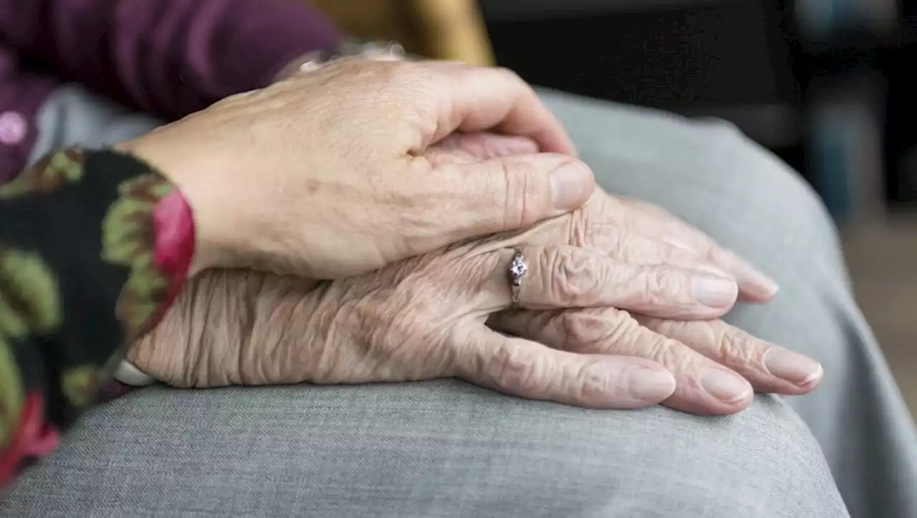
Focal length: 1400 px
depth of the ring on finger near column 516, row 272: 435 mm.
approx. length of the ring on finger near column 516, row 272: 18 mm.
